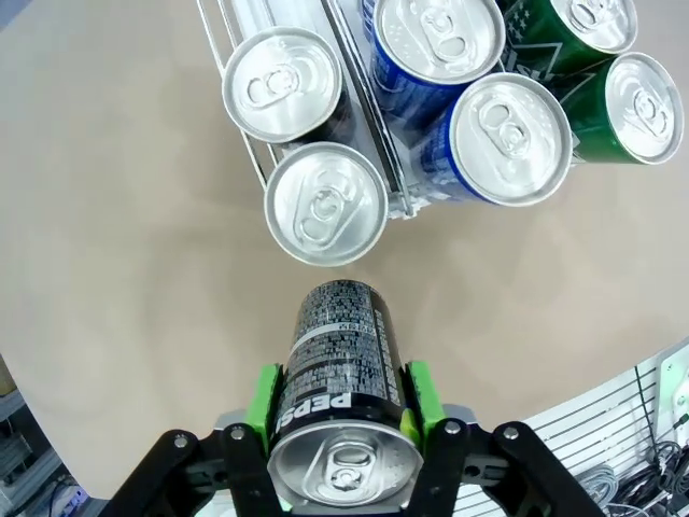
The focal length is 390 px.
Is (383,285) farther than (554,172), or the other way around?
(383,285)

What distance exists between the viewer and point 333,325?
152 millimetres

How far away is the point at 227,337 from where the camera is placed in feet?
1.032

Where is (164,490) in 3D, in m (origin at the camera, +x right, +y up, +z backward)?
(-0.047, -0.059, -0.079)

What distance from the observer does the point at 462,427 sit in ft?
0.340

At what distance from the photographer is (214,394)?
0.328m

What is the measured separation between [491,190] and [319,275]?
180 millimetres

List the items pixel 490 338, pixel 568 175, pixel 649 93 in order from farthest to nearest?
1. pixel 490 338
2. pixel 568 175
3. pixel 649 93

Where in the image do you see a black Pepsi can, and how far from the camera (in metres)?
(336,373), 0.121 metres

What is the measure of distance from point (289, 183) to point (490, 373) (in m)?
0.247

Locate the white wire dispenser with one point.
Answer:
[371, 129]

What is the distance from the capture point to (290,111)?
0.496 feet

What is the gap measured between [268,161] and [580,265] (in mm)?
267

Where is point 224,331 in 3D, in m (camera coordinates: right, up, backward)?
(-0.103, -0.059, -0.313)

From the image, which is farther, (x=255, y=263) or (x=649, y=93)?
(x=255, y=263)

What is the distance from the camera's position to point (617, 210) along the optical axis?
0.896 feet

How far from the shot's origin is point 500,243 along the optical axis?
0.936 feet

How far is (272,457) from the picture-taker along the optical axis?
10.0cm

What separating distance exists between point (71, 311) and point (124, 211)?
0.129 meters
